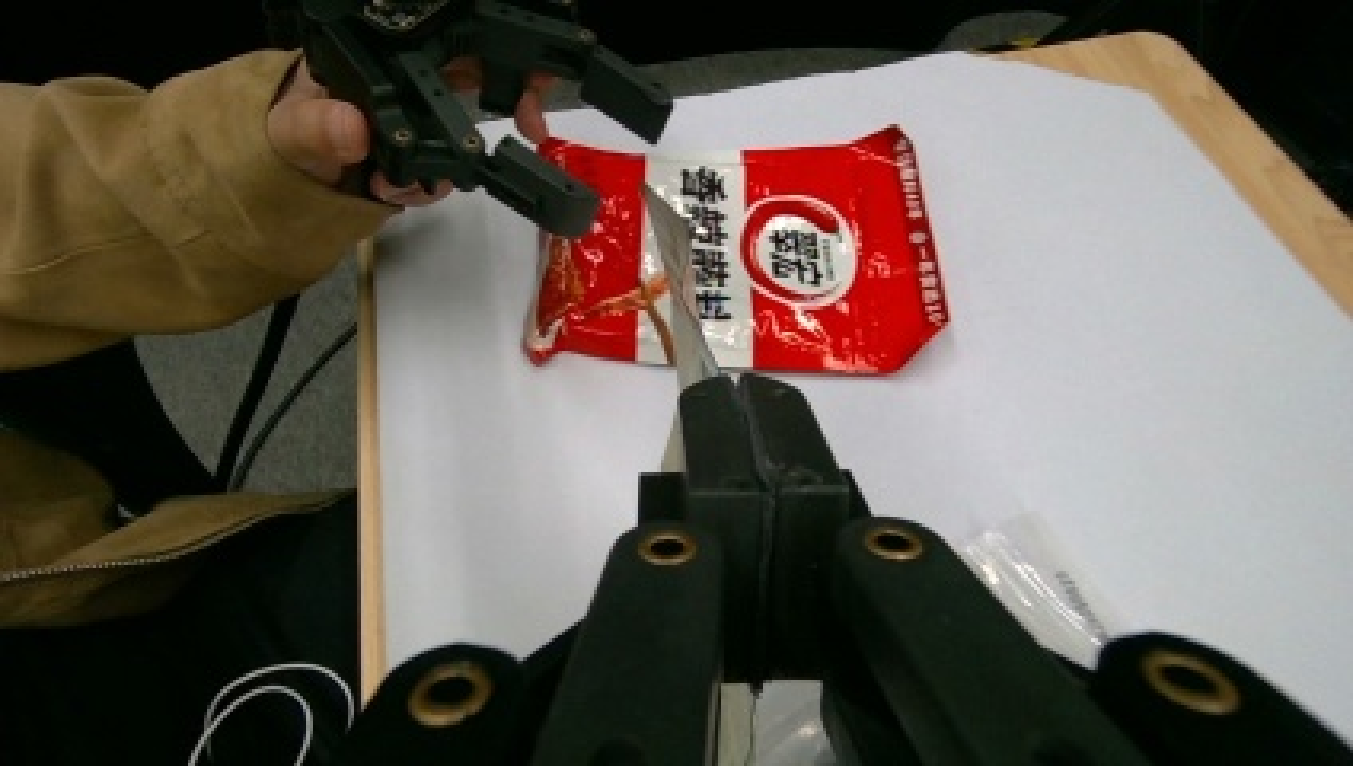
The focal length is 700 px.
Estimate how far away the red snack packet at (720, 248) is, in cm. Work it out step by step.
Real span ≈ 20.7 cm
Endpoints: (544, 248), (933, 248)
Span in pixels = 933 − 544 = 389 px
Distance = focal length × real span / span in pixels = 700 × 20.7 / 389 = 37.2 cm
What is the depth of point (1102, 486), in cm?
32.1
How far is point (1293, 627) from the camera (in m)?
0.290
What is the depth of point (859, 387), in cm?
34.6
